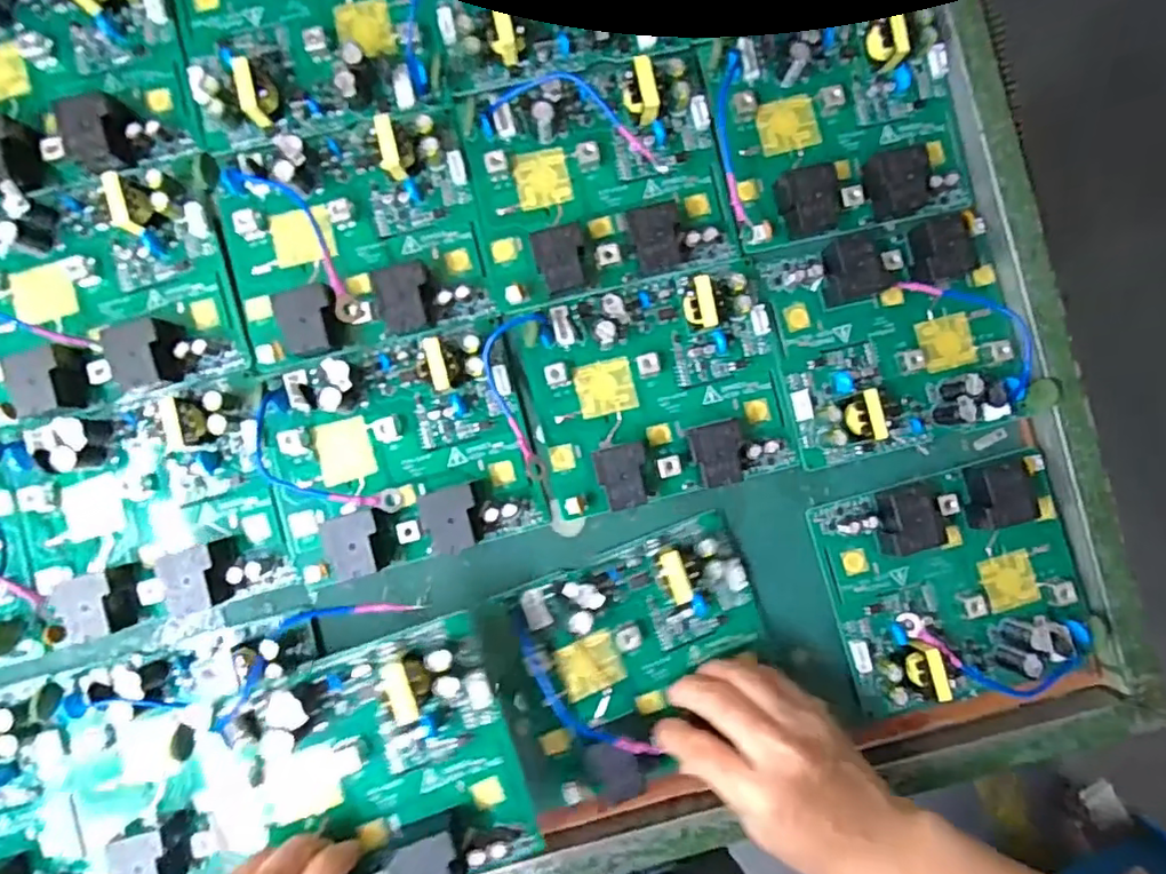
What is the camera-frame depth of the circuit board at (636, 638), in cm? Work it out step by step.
Edges: (532, 701), (760, 609)
Physical size across the view ~ 12.6 cm
Size in the image = sqrt((760 - 532)**2 + (701 - 609)**2) = 246 px
Focal length ~ 660 px
Depth = focal length * physical size / size in the image = 660 * 12.6 / 246 = 33.8 cm
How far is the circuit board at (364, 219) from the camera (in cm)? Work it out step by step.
Edges: (230, 265), (474, 200)
Physical size across the view ~ 12.9 cm
Size in the image = sqrt((474 - 230)**2 + (265 - 200)**2) = 253 px
Depth = focal length * physical size / size in the image = 660 * 12.9 / 253 = 33.7 cm
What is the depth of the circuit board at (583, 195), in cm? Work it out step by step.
Edges: (473, 219), (718, 166)
Physical size across the view ~ 13.0 cm
Size in the image = sqrt((718 - 473)**2 + (219 - 166)**2) = 251 px
Depth = focal length * physical size / size in the image = 660 * 13.0 / 251 = 34.2 cm
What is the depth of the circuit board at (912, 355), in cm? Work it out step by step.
Edges: (786, 396), (1032, 336)
Physical size across the view ~ 13.3 cm
Size in the image = sqrt((1032 - 786)**2 + (396 - 336)**2) = 253 px
Depth = focal length * physical size / size in the image = 660 * 13.3 / 253 = 34.7 cm
